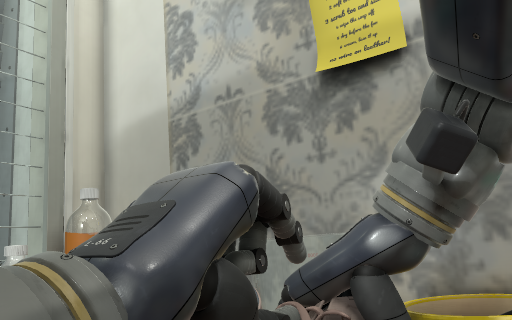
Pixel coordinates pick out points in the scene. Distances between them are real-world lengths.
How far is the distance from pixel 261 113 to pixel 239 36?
5.64 inches

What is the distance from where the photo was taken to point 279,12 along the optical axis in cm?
65.0

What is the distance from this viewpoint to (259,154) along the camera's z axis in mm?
637

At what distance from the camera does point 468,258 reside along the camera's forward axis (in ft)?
1.52

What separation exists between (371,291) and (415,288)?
0.822 feet

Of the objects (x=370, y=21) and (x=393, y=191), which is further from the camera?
(x=370, y=21)

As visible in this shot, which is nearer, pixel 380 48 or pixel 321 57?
pixel 380 48

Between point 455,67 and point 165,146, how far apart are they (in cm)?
58.2

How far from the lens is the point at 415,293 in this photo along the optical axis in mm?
489

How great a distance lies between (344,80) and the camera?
0.57 m

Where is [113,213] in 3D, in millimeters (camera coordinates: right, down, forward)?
(-275, 103, 810)

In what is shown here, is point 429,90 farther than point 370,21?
No

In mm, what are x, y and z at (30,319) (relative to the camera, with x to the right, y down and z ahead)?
(-59, 42, 110)

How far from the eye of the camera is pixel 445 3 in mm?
213

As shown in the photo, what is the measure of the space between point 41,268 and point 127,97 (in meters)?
0.74

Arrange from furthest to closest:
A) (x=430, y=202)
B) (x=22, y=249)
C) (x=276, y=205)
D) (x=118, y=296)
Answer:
(x=22, y=249) → (x=430, y=202) → (x=276, y=205) → (x=118, y=296)

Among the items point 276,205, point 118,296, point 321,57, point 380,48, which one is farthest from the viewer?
point 321,57

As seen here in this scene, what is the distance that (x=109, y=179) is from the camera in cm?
83.0

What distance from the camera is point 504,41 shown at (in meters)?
0.21

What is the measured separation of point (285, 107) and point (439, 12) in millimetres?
404

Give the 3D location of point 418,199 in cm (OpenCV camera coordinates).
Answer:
(10.6, 2.6, 27.5)

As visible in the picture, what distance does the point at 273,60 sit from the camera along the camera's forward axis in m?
0.65
